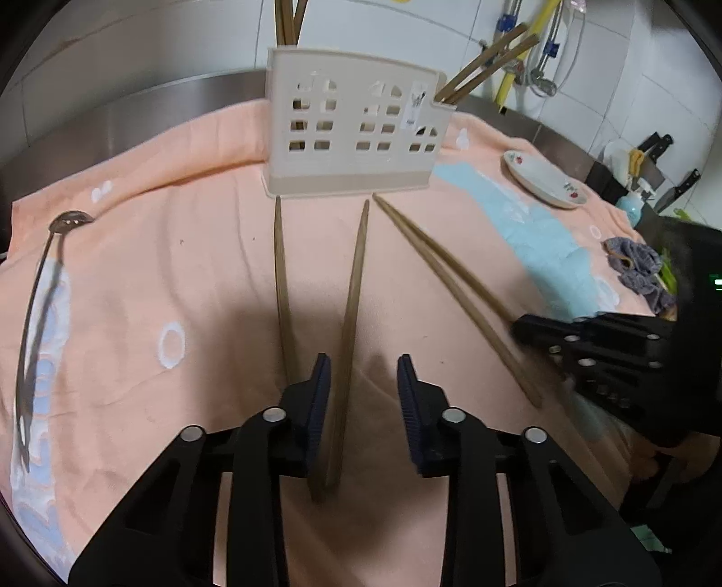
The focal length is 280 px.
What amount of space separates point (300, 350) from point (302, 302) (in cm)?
3.4

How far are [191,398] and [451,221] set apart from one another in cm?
27.0

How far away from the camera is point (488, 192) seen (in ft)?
1.146

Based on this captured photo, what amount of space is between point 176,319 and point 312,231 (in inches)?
4.90

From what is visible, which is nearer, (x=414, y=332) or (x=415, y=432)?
(x=415, y=432)

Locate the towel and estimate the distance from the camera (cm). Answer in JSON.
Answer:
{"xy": [136, 271], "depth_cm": 15.7}

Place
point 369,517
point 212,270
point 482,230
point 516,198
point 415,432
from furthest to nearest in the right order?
1. point 516,198
2. point 482,230
3. point 212,270
4. point 369,517
5. point 415,432

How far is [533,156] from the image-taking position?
1.522 ft

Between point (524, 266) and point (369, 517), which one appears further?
point (524, 266)

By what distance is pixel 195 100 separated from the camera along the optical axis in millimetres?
205

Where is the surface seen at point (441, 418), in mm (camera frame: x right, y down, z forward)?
(23, 38, 75)

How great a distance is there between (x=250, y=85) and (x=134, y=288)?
242 mm

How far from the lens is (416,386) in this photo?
93 mm

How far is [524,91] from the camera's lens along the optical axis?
0.414 metres

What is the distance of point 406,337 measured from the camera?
0.169m

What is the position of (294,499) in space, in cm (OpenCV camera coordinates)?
(-3.2, 9.4, 9.8)

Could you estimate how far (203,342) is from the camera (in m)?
0.139

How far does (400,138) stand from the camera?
240mm
